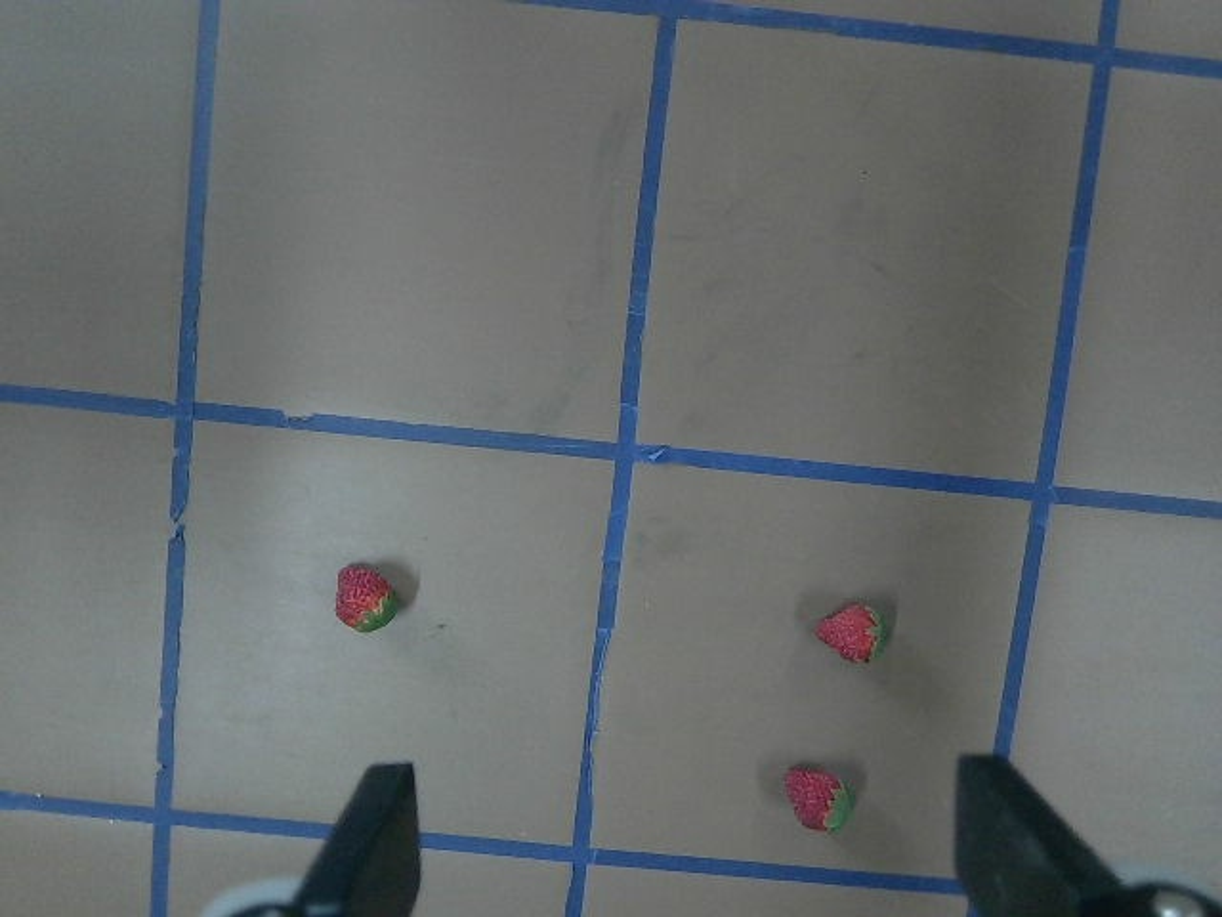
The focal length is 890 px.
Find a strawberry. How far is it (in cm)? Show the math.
Location: (367, 602)
Edges: (367, 566), (367, 631)
Size in pixels = 631 - 566 = 65 px
Physical size ~ 3.5 cm
Depth = focal length * physical size / size in pixels = 890 * 3.5 / 65 = 47.9 cm
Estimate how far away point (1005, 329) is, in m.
0.490
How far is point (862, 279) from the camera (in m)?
0.486
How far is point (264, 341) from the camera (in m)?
0.485
